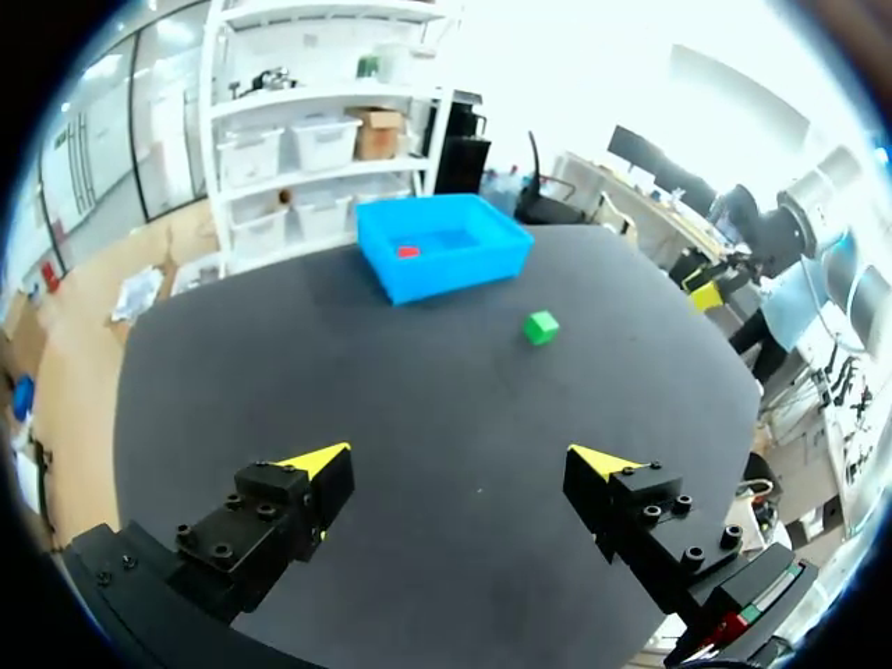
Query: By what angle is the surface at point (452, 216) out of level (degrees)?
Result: 86 degrees.
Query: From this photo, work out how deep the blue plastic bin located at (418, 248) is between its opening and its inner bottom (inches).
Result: 3 in.
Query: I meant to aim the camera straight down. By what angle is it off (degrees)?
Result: 43 degrees.
